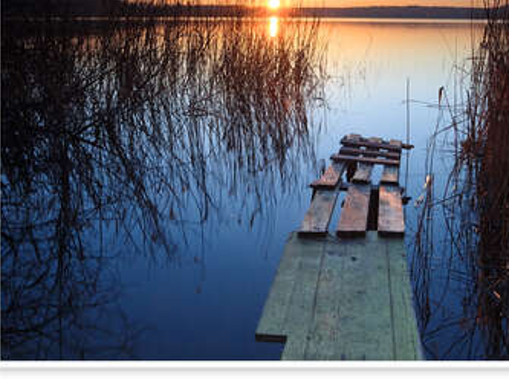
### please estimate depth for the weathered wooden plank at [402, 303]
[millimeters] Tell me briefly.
The weathered wooden plank at [402, 303] lies at roughly 3413mm from the camera.

